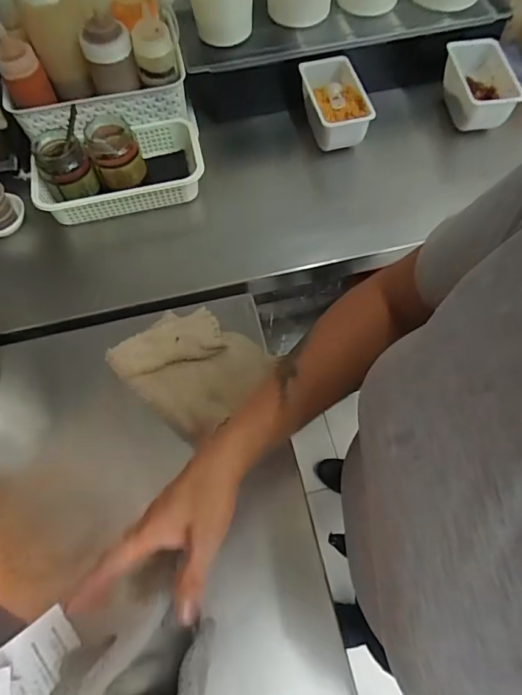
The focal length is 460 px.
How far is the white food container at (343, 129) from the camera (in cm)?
67.2
